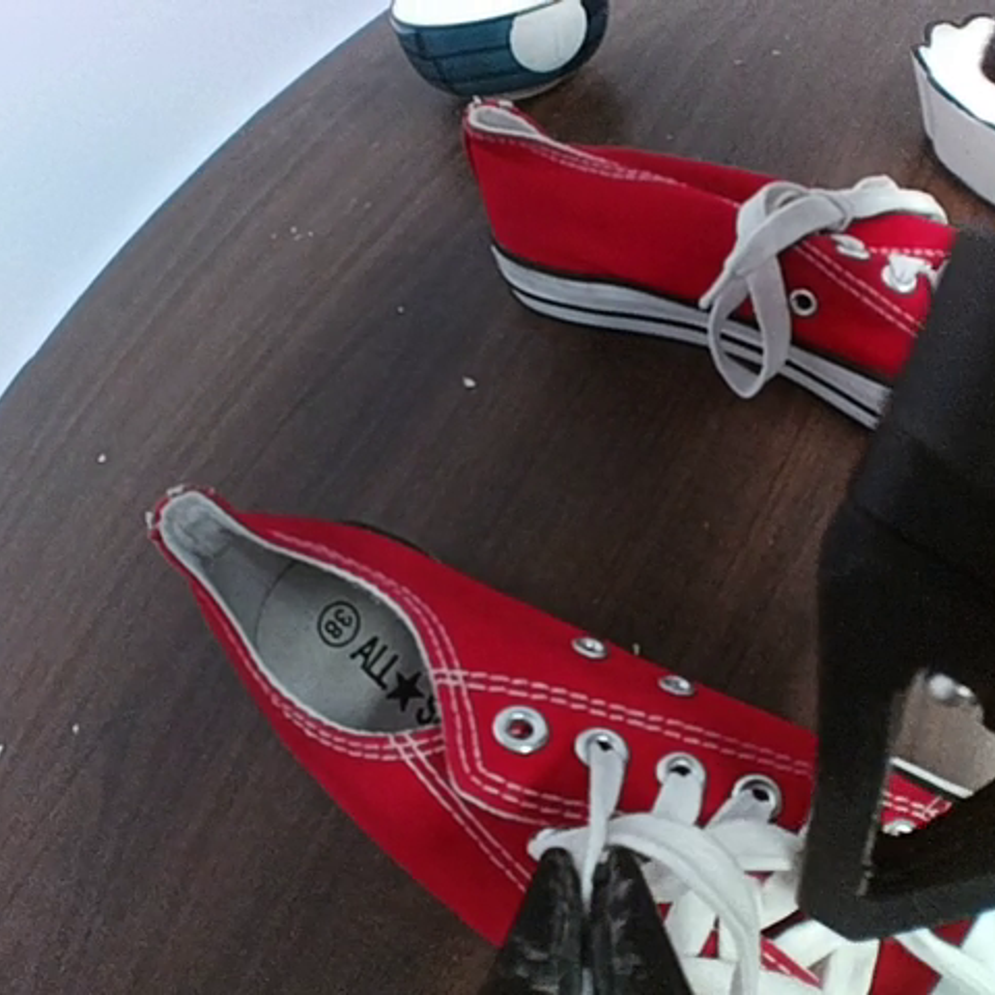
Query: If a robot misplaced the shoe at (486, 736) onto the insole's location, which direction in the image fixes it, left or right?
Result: right
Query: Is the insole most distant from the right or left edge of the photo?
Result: right
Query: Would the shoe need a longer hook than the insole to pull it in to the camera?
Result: no
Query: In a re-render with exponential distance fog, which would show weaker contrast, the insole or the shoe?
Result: the insole
